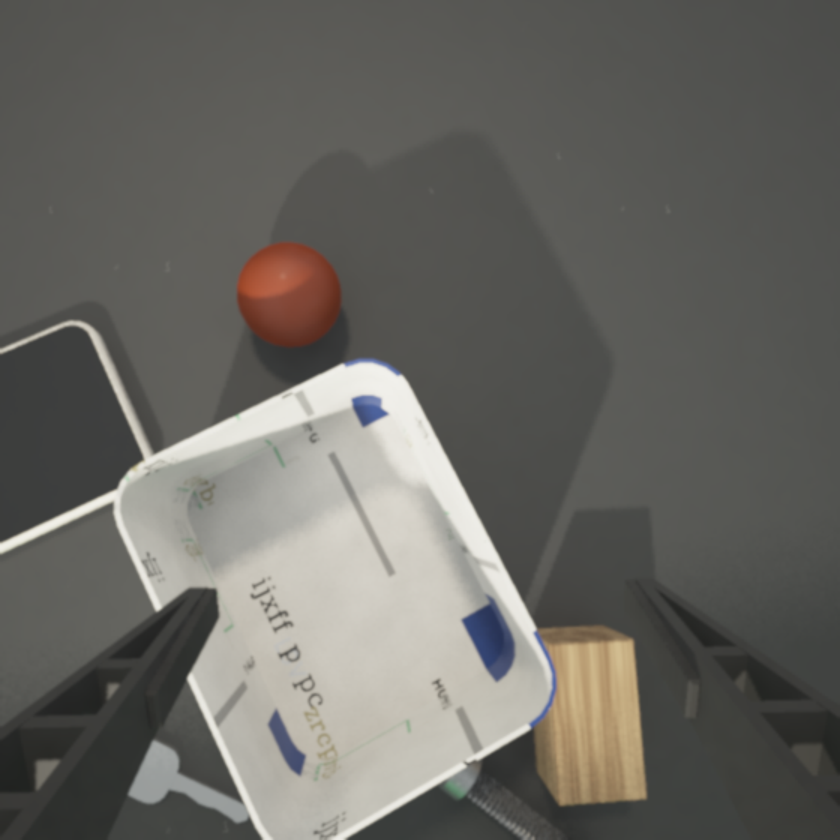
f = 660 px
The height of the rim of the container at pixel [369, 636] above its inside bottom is 7.5 cm.
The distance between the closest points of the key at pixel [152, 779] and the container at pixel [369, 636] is 2.7 cm.
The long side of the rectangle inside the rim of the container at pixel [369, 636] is 12.5 cm.
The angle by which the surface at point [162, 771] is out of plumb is 90 deg.
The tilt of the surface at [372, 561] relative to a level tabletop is 0 deg.
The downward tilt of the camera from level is 80 deg.
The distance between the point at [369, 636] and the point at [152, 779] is 10.0 cm.
